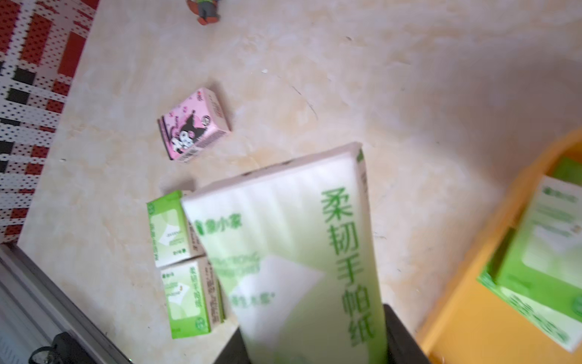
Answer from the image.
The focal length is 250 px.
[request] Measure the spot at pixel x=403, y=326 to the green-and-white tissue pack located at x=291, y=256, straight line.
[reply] 1.8 in
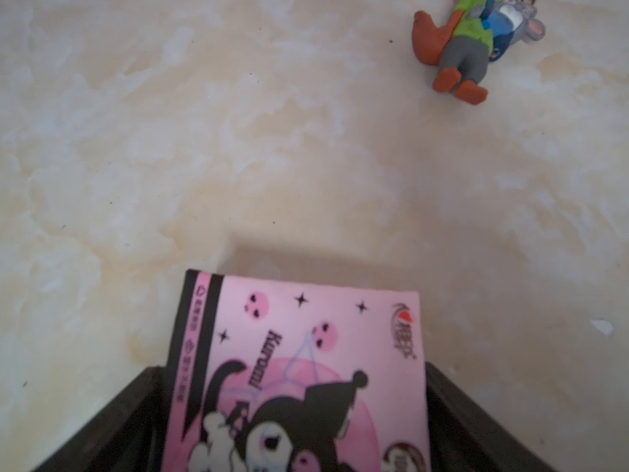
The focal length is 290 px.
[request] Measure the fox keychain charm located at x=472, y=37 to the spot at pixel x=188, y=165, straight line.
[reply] 5.4 in
